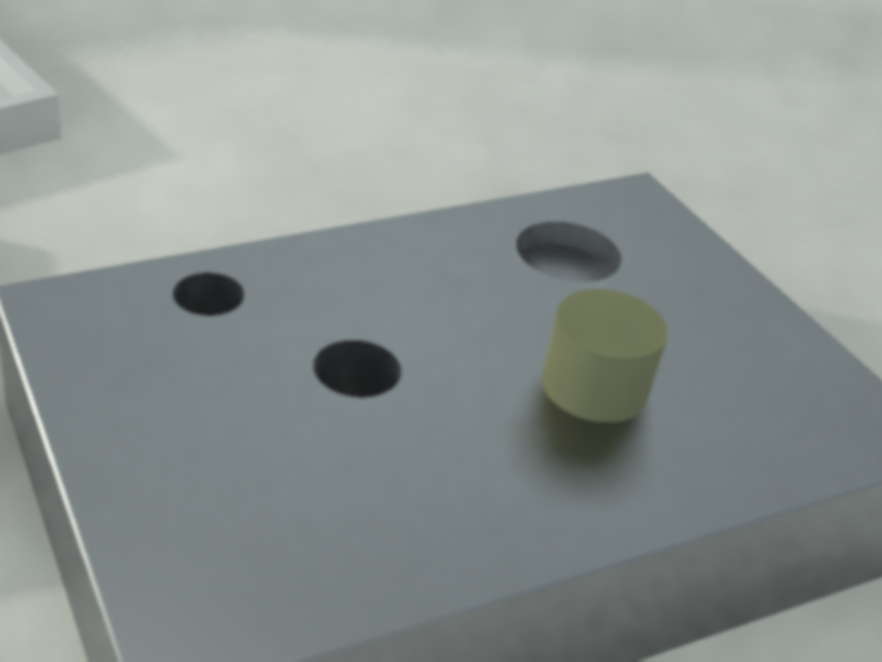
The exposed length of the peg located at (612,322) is 1.7 cm.
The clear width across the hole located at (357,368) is 1.8 cm.
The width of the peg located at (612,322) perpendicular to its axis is 2.2 cm.
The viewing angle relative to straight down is 52 deg.
